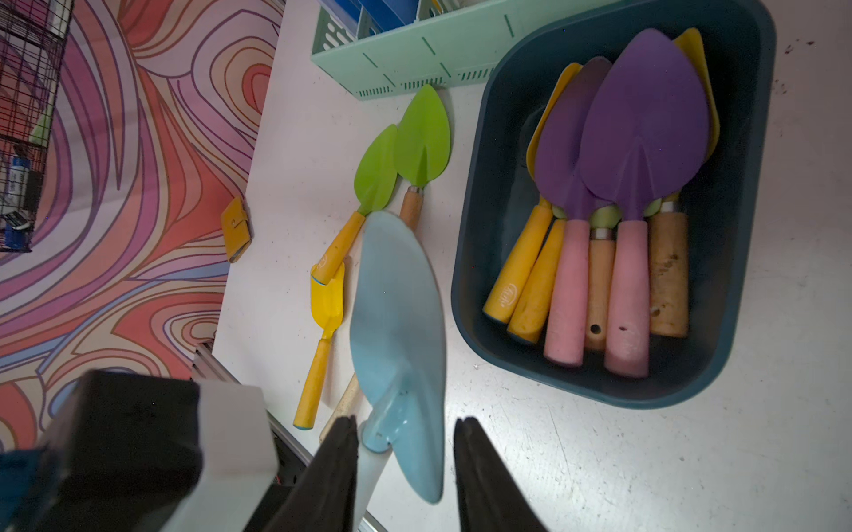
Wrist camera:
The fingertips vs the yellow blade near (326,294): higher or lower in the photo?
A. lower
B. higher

A.

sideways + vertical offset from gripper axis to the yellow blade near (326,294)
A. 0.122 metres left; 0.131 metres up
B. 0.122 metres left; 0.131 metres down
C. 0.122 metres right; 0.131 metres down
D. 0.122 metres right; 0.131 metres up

B.

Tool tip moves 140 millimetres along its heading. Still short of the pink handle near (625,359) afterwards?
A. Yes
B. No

B.

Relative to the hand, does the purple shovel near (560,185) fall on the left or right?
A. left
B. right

B.

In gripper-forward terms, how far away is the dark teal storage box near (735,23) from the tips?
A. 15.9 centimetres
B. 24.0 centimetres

A.

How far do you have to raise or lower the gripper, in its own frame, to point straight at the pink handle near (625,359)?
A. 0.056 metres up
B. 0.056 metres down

B.

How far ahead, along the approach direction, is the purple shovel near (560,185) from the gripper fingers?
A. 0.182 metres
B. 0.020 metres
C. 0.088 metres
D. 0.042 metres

A.

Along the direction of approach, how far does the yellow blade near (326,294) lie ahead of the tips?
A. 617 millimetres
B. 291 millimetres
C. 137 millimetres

B.

